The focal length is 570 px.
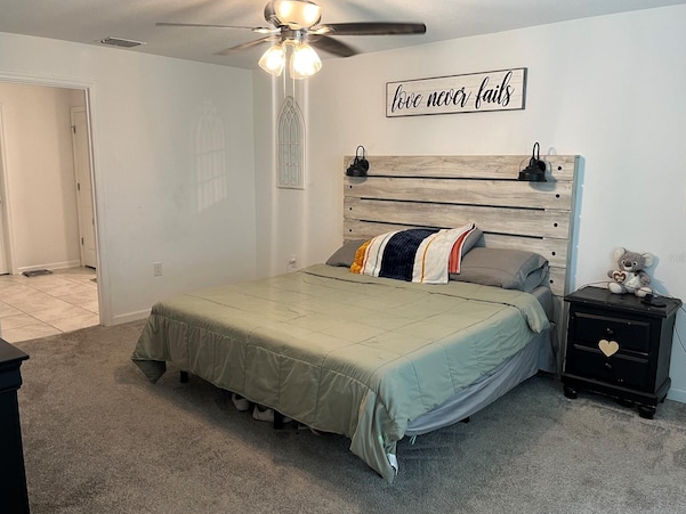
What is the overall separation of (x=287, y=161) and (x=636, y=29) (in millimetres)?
2996

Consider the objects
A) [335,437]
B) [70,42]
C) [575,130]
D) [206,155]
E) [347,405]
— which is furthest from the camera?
[206,155]

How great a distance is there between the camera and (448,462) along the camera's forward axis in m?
2.67

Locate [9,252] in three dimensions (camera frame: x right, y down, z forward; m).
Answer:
(-3.86, -0.05, 6.66)

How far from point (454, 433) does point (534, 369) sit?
88 centimetres

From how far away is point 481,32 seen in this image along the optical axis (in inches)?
150

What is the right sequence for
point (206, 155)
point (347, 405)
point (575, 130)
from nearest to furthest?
point (347, 405), point (575, 130), point (206, 155)

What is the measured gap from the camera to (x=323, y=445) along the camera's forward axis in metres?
2.81

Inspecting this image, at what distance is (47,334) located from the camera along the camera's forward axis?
179 inches

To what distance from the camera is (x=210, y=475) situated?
2560mm

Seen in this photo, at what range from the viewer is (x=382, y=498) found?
238cm

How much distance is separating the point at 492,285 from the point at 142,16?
107 inches

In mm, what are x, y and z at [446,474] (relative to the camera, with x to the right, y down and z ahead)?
(467, 979, 2568)

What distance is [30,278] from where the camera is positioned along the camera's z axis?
6.53 meters

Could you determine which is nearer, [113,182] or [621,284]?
[621,284]

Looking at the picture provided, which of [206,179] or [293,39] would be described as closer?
[293,39]

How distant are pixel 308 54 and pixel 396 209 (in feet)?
5.86

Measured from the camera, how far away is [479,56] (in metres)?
3.92

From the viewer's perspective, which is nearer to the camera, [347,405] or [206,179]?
[347,405]

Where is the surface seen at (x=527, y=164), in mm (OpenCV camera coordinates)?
(1206, -603, 3728)

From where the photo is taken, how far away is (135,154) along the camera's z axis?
477 cm

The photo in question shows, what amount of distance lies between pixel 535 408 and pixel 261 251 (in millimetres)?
3219

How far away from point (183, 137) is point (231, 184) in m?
0.65
